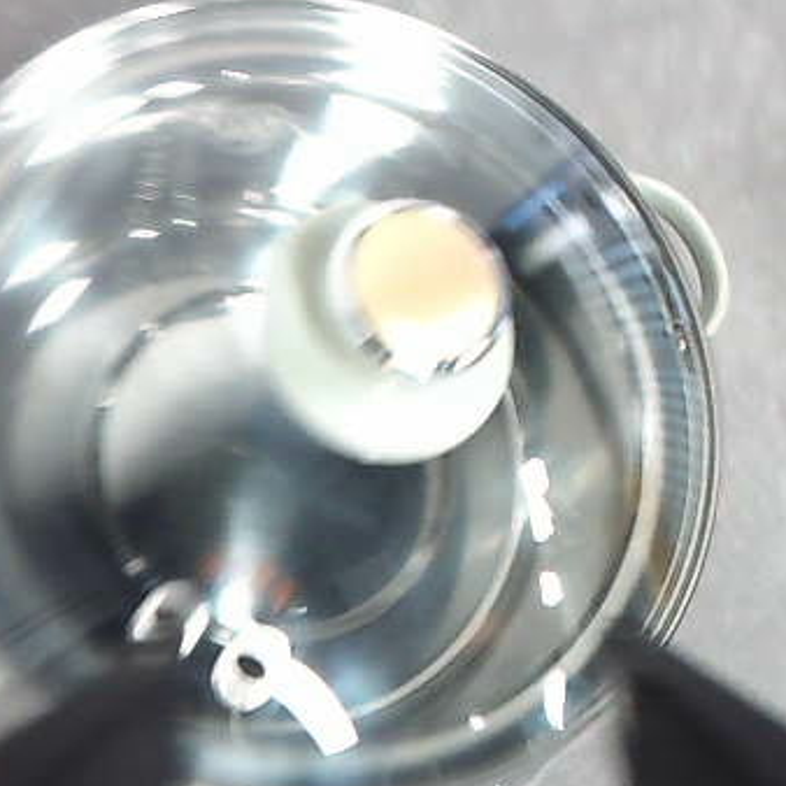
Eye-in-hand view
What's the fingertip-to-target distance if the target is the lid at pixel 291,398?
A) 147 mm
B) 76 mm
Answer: A
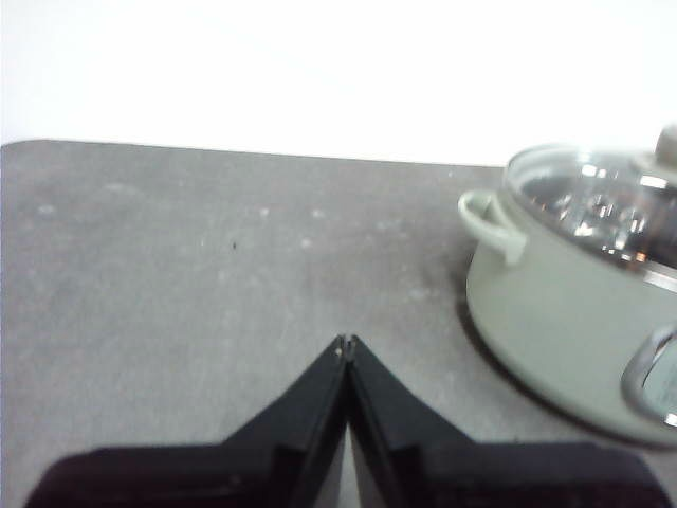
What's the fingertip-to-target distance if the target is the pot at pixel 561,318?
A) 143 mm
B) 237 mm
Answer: B
